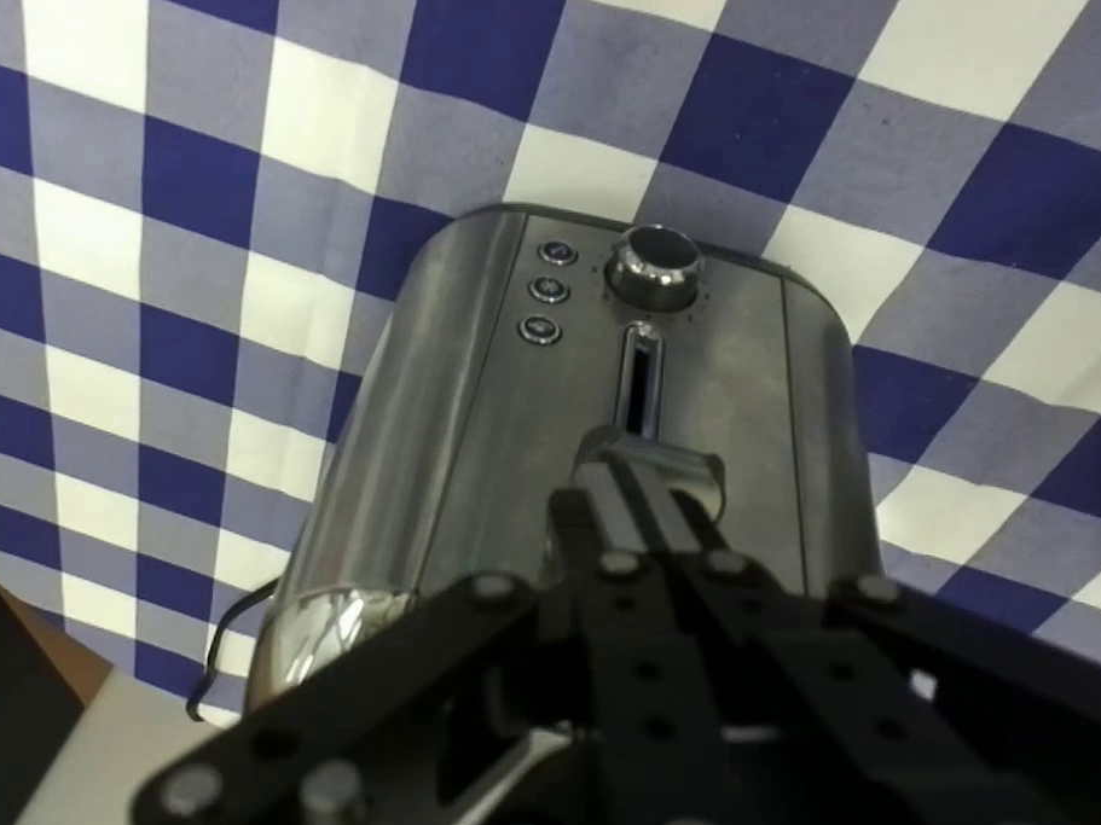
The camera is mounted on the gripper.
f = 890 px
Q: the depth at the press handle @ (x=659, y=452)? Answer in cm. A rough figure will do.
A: ~18 cm
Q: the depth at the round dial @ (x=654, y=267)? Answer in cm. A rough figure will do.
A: ~24 cm
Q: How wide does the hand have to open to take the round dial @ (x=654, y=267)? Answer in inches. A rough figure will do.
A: ~1 in
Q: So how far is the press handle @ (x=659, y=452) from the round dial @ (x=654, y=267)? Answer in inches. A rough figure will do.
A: ~3 in
